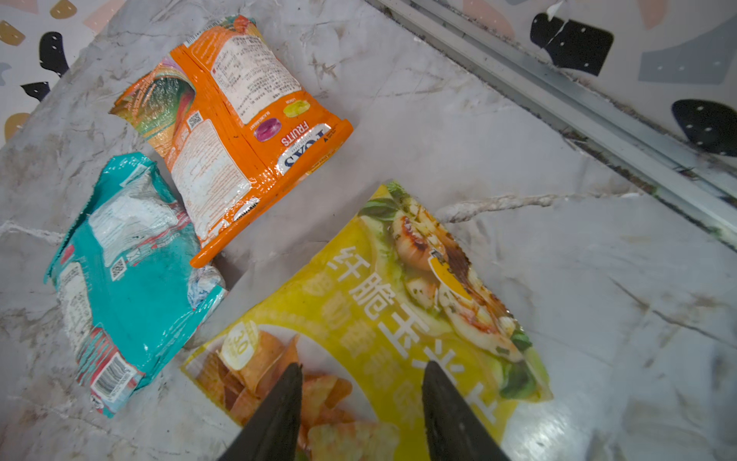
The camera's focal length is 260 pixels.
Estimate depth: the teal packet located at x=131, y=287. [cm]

17.5 cm

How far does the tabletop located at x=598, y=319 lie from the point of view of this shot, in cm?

12.7 cm

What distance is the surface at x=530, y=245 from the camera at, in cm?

14.2 cm

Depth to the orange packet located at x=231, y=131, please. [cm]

16.7 cm

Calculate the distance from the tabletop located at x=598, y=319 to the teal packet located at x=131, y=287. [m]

0.278 m

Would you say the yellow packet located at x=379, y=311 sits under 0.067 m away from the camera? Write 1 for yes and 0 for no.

0

